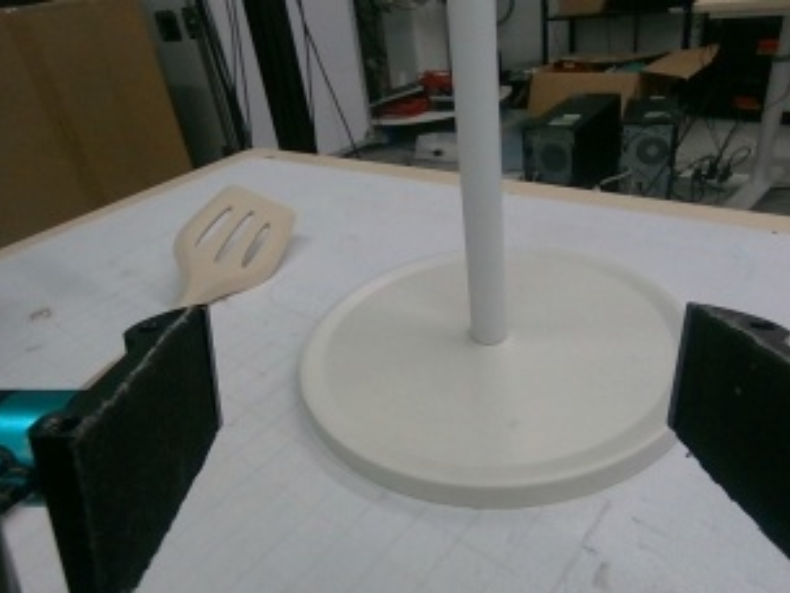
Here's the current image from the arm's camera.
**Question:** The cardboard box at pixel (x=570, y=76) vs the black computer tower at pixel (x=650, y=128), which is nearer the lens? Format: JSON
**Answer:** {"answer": "black computer tower"}

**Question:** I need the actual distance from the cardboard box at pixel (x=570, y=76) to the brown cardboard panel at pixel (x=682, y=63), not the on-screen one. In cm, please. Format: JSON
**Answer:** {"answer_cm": 45}

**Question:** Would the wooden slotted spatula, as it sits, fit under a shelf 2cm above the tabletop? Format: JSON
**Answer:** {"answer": false}

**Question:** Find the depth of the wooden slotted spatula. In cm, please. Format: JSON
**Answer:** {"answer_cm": 44}

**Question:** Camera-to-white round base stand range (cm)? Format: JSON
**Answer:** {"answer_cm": 25}

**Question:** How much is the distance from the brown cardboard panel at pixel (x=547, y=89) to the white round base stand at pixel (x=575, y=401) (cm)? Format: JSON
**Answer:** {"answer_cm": 267}

